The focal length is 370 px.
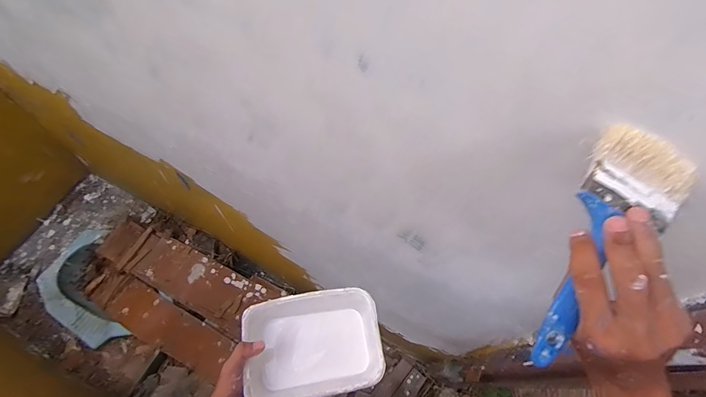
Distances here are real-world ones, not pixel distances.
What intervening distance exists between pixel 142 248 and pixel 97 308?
261mm

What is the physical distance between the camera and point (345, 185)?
23.30 inches

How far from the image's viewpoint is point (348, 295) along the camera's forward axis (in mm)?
505

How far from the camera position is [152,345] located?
1.335 metres

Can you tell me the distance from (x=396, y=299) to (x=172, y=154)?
25.55 inches

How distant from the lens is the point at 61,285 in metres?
1.421

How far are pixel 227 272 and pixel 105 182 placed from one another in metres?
0.707

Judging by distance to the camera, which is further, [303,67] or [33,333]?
[33,333]

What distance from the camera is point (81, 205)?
1560 millimetres

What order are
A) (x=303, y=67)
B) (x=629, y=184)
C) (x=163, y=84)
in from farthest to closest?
(x=163, y=84)
(x=303, y=67)
(x=629, y=184)

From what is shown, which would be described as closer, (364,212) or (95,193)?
(364,212)

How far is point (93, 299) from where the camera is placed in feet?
4.793

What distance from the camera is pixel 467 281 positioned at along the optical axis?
2.128ft

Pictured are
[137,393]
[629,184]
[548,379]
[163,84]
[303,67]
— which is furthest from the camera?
[137,393]

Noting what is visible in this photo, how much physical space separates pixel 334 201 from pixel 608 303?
1.493 feet

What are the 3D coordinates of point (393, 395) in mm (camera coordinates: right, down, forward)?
(146, 713, 1335)

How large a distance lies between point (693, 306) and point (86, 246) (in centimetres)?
177.7

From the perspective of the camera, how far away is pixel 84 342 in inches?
52.10

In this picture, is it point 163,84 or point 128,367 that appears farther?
point 128,367

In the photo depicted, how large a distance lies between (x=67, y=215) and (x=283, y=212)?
1260 mm

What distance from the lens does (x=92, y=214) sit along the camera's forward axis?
1.544 meters

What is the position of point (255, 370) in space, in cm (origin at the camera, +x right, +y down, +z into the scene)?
(-12.7, 22.2, 47.6)

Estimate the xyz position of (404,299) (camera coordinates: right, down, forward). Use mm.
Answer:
(123, 238, 873)
